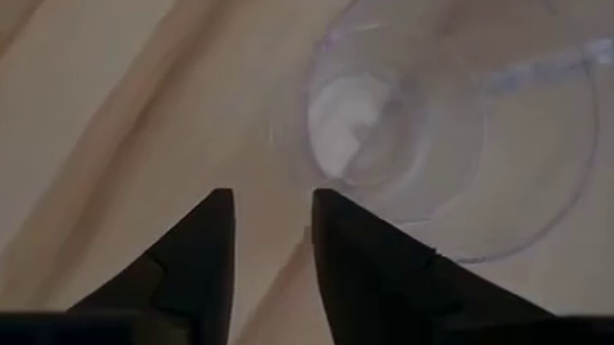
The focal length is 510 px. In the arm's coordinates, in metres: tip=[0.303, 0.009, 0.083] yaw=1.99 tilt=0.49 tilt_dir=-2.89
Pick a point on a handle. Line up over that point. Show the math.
Handle: at (546, 70)
Where the gripper would land: (236, 208)
Error right in the image ≈ 0.130 m
Error up in the image ≈ 0.057 m
Image right, in the arm's axes = (cos(yaw), sin(yaw)) = (cos(1.99), sin(1.99)) = (-0.407, 0.913)
Image up, in the arm's axes = (-sin(yaw), cos(yaw)) = (-0.913, -0.407)
Move = error right * image right + error up * image up = 0.130 * (-0.407, 0.913) + 0.057 * (-0.913, -0.407) = (-0.105, 0.095) m
Target = tip + move = (0.303, 0.009) + (-0.105, 0.095) = (0.198, 0.104) m
Length of the move = sqrt((-0.105)^2 + 0.095^2) = 0.142 m
Lined up to begin with (within 0.02 m)? 0.142 >= 0.02, so no
